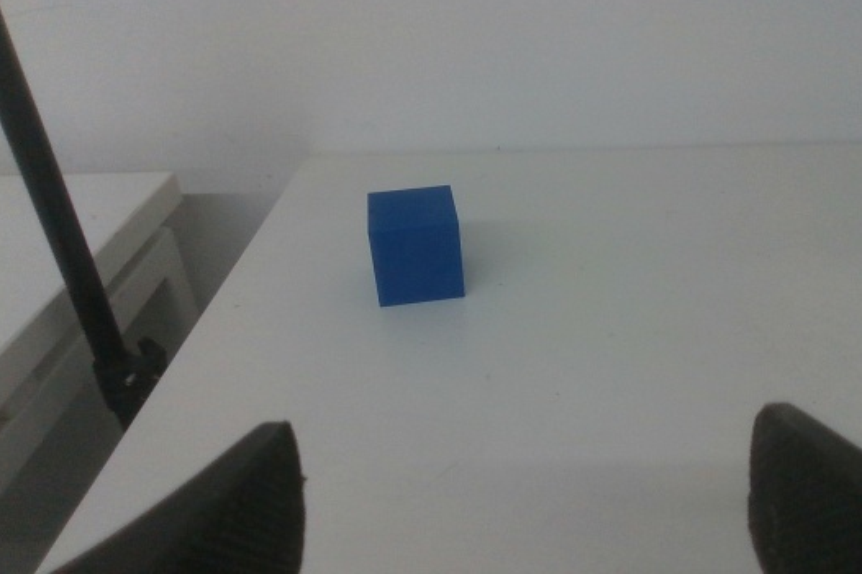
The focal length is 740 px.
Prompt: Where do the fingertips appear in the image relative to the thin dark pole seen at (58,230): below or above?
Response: below

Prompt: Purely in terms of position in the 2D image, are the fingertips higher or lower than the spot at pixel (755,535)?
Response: higher

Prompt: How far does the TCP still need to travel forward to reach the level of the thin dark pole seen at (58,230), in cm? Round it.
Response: roughly 32 centimetres

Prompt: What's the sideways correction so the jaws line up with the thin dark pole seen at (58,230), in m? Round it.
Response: left 0.27 metres

